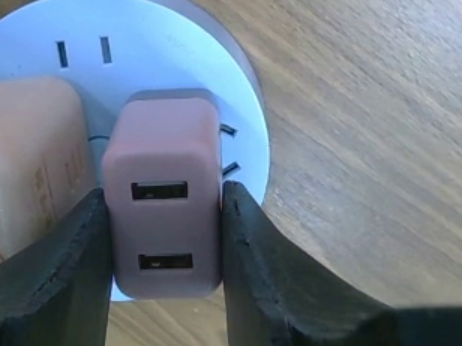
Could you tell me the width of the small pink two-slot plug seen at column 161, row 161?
Around 2.5 centimeters, I'd say.
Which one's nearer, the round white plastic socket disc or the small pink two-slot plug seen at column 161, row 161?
The small pink two-slot plug is closest.
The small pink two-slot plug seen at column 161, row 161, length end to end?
Best guess, 5.2 centimeters.
